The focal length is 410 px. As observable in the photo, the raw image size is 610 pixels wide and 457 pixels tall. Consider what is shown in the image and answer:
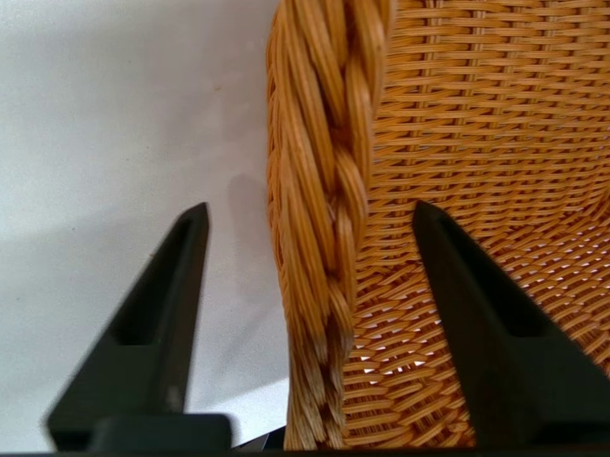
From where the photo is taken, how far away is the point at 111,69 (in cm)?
11.5

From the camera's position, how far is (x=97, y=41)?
0.361 feet

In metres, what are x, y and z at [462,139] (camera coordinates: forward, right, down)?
(0.186, 0.070, -0.040)

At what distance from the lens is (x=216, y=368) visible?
0.187 m

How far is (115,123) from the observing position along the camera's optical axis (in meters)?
0.121

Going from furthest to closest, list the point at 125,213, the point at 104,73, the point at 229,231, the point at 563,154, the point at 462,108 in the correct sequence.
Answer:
the point at 563,154 → the point at 462,108 → the point at 229,231 → the point at 125,213 → the point at 104,73

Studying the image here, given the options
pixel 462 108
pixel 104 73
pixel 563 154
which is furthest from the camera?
pixel 563 154

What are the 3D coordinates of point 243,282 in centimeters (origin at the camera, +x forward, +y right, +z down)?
(17.3, -2.6, 2.3)

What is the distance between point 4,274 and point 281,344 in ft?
0.404

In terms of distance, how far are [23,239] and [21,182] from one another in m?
0.019

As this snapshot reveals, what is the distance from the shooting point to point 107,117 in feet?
0.392

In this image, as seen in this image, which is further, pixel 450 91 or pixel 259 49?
pixel 450 91

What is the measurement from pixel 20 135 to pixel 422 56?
0.463 feet

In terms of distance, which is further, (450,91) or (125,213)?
(450,91)

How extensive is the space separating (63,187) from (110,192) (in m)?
0.014

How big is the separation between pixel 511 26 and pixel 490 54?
0.047 ft

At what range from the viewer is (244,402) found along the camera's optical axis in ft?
0.681

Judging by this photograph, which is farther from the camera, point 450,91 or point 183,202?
point 450,91

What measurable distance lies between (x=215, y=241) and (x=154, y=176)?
36 millimetres

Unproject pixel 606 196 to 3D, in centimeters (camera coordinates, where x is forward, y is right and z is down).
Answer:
(25.2, 18.0, -1.9)

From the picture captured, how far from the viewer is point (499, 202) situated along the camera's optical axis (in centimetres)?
21.7

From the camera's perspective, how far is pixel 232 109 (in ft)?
0.450

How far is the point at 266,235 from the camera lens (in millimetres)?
169
